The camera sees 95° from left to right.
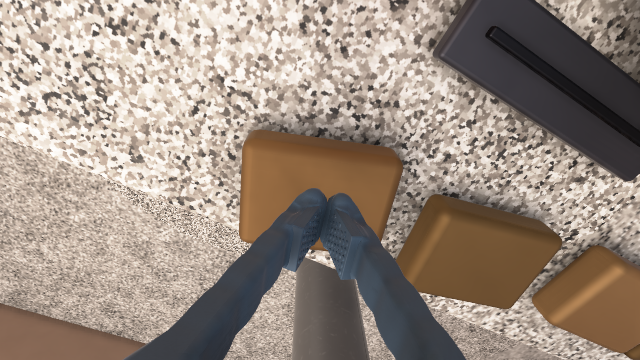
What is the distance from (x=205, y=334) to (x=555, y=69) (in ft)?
0.88

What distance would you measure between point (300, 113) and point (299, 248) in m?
0.14

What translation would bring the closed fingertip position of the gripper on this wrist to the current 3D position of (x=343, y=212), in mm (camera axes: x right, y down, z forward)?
(10, -3, -22)

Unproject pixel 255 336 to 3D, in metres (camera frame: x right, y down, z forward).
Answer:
(-0.314, 0.763, 1.433)

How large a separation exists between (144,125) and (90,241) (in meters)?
1.21

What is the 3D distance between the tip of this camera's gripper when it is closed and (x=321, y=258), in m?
0.16

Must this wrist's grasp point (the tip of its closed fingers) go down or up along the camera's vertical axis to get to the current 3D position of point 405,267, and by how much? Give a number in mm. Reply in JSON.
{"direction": "down", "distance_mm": 66}

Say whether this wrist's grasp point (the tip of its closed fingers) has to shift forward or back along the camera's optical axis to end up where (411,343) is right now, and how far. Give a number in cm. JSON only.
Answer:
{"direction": "back", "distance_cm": 8.2}

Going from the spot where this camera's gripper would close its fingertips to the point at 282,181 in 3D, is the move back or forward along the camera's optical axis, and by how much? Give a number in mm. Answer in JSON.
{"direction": "forward", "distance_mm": 56}

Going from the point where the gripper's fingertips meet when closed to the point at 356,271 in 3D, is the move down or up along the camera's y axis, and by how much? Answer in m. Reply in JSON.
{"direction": "down", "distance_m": 0.023}

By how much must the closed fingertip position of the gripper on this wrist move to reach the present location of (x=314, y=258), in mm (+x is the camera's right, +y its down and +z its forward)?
(-8, 65, 145)

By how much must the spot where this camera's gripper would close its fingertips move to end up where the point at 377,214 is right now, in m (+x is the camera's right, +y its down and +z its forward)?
(0.046, 0.009, 0.073)

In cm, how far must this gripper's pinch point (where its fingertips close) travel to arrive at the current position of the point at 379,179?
7.6

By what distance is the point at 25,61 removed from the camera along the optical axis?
0.22 m

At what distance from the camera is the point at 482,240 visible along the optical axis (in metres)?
0.26

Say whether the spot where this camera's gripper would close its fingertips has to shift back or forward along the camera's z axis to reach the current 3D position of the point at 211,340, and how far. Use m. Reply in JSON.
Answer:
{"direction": "back", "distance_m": 0.096}

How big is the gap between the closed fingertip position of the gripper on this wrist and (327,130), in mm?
102

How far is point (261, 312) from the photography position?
1359 millimetres

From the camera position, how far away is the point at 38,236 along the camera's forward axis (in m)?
1.13

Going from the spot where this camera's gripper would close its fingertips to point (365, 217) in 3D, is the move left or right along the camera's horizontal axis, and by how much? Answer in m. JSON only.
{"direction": "right", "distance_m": 0.036}
